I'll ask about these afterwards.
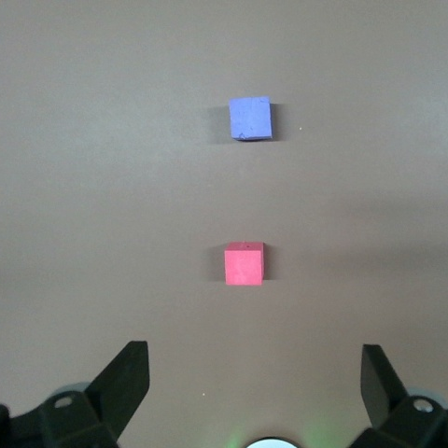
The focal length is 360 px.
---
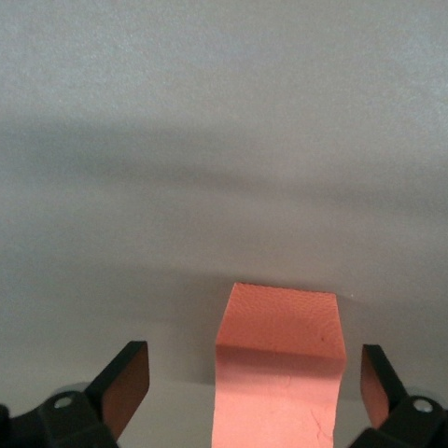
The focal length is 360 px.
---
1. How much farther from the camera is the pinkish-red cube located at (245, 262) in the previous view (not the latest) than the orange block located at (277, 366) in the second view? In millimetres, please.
437mm
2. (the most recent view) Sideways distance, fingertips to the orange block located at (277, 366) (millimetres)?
10mm right
